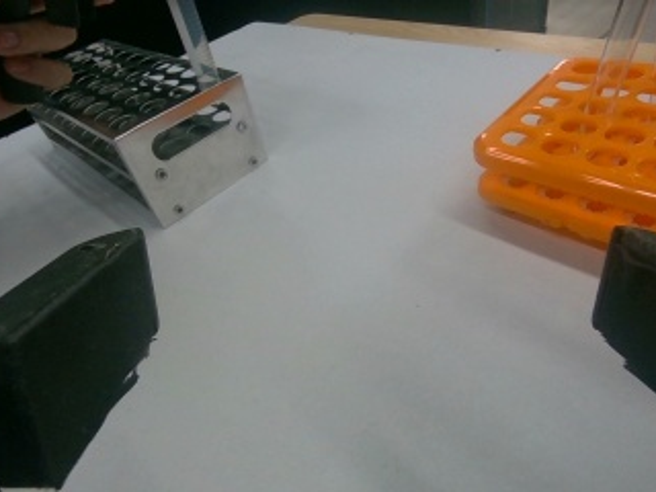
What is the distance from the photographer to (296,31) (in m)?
0.603

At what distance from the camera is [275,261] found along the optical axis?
27.5 centimetres

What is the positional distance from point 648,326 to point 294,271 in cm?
20.7

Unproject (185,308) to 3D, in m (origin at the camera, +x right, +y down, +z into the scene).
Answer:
(-0.082, 0.036, 0.261)

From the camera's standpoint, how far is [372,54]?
49.0 centimetres

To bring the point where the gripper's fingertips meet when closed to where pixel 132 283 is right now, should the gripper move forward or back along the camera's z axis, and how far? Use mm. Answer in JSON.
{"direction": "back", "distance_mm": 33}

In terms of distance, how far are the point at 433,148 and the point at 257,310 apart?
0.593ft

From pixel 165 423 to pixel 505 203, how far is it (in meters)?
0.209

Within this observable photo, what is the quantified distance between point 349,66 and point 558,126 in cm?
29.3

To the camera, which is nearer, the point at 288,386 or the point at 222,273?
the point at 288,386

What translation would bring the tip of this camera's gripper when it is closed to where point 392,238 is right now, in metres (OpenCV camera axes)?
(0.027, -0.011, 0.156)

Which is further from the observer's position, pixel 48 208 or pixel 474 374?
pixel 48 208

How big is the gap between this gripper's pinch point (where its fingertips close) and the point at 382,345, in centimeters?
11.1

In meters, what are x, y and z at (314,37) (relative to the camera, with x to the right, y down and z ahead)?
(-0.017, -0.266, 0.569)

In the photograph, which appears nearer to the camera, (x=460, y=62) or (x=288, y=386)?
(x=288, y=386)

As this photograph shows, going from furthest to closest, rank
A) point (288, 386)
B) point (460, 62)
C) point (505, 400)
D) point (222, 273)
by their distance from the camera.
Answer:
point (460, 62) > point (222, 273) > point (288, 386) > point (505, 400)

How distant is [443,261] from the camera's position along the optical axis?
0.246 metres

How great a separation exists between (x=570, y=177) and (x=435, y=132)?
6.01 inches

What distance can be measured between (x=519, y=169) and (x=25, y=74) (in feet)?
1.015

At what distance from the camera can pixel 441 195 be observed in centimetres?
28.8

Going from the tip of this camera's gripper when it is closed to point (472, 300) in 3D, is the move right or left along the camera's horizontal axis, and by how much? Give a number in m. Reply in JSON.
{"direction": "right", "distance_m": 0.060}

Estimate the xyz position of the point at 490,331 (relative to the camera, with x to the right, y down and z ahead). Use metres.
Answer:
(0.077, 0.040, 0.207)

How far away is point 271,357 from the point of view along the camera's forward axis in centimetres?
22.3

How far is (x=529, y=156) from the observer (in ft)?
0.728

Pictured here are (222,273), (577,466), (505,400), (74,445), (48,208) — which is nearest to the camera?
(74,445)

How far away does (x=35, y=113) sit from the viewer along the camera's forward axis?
418mm

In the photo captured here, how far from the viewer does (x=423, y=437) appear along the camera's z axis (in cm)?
17.8
